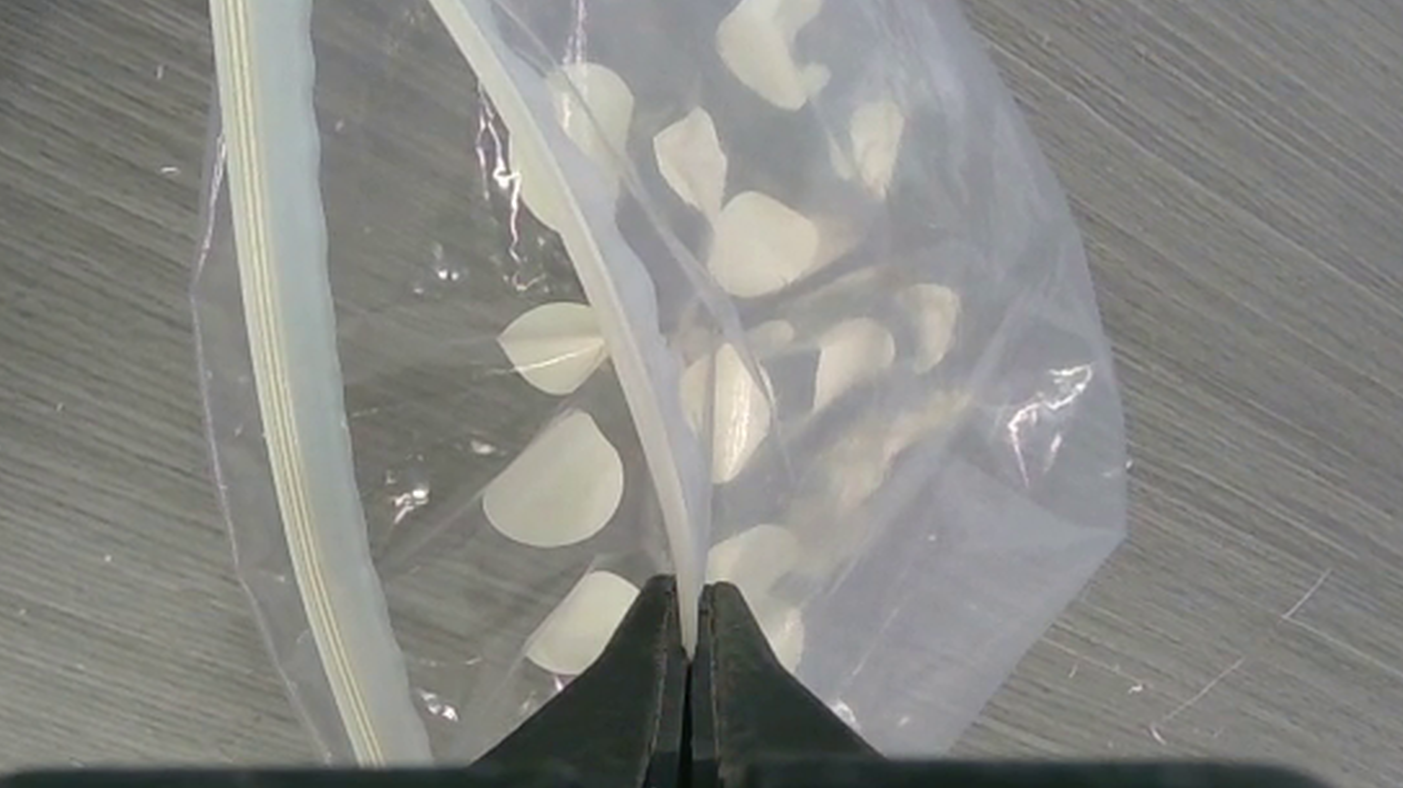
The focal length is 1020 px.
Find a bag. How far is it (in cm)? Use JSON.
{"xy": [709, 298], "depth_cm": 27.2}
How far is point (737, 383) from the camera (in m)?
0.270
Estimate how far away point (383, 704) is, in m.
0.252
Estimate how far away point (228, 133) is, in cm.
25.0
